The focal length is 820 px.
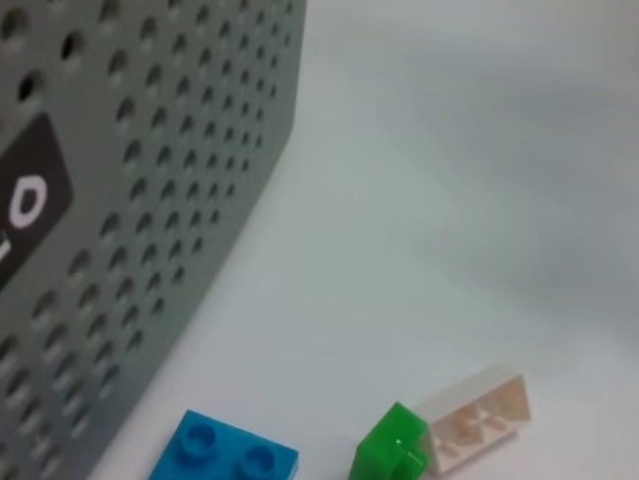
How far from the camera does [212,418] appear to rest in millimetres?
220

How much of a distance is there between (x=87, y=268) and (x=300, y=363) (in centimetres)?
9.2

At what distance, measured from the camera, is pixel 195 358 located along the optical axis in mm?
231

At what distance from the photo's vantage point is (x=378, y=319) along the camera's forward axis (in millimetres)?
243

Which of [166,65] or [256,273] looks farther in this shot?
[256,273]

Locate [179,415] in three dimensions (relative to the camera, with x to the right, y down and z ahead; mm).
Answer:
(-37, 47, 220)

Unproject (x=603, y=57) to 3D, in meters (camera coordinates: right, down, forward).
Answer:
(0.113, -0.073, 0.330)

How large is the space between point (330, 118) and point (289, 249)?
0.063 m

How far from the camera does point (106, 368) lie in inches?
7.01

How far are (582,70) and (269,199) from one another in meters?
0.141

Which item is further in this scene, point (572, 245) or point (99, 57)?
point (572, 245)

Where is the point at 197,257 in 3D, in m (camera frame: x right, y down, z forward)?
(-0.031, 0.005, 0.211)

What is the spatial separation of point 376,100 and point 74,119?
0.186m

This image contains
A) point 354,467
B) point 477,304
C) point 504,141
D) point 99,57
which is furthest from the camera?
point 504,141

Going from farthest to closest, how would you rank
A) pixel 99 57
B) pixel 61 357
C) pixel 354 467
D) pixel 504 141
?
pixel 504 141 → pixel 354 467 → pixel 61 357 → pixel 99 57

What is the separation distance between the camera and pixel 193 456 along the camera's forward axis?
20.0cm

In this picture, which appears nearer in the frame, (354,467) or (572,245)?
(354,467)

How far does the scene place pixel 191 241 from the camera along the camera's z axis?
20.1cm

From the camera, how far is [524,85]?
0.315m

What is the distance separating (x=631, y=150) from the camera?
0.296 meters

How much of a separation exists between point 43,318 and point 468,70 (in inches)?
8.59

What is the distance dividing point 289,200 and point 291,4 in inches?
2.77

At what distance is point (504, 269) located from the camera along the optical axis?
10.16 inches
